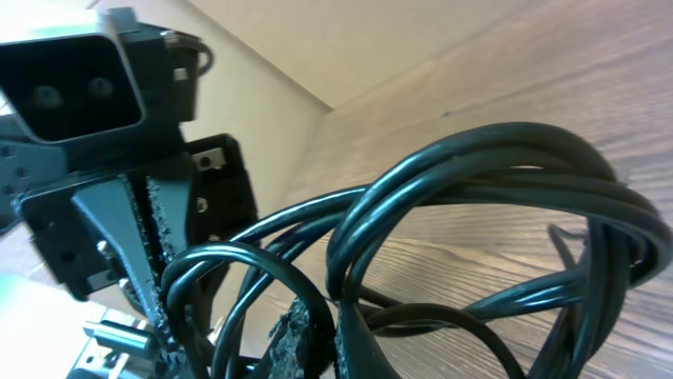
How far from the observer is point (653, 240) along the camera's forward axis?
84 millimetres

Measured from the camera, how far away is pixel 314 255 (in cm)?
66.9

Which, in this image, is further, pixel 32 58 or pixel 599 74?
pixel 599 74

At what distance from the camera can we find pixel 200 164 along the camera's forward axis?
0.184 metres

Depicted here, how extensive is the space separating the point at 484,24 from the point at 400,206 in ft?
1.956

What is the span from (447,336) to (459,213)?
0.464ft

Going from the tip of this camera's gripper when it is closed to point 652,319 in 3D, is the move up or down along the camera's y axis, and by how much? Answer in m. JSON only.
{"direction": "down", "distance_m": 0.050}

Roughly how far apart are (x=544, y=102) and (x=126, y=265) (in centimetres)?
42.4

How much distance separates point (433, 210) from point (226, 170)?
1.056 ft

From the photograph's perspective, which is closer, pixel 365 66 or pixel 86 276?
pixel 86 276

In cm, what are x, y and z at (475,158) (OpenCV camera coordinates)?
(3.1, -0.6, 7.5)

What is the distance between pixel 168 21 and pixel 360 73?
0.547 meters

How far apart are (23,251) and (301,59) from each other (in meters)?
0.782

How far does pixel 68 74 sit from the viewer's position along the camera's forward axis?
5.03 inches

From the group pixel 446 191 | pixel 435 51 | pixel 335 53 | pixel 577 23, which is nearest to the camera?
pixel 446 191

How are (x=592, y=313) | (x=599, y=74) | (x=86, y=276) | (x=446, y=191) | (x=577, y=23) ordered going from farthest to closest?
(x=577, y=23) > (x=599, y=74) > (x=86, y=276) > (x=592, y=313) > (x=446, y=191)

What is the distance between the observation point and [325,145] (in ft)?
3.144

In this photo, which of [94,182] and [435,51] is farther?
[435,51]

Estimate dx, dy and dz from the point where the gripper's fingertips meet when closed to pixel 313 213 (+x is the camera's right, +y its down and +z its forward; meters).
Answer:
(-0.005, -0.028, -0.005)

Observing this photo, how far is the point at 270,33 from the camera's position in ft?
2.754

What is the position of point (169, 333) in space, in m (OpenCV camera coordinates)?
(-0.053, 0.047, 0.108)

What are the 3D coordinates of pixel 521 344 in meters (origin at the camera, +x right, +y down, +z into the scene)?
(0.153, 0.128, 0.276)

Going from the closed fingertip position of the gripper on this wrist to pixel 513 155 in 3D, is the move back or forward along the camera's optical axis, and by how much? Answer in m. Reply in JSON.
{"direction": "back", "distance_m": 0.019}

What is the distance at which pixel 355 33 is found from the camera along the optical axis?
2.319 feet

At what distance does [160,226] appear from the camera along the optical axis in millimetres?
132

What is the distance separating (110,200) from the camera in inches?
5.50

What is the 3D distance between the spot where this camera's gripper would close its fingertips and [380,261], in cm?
40.6
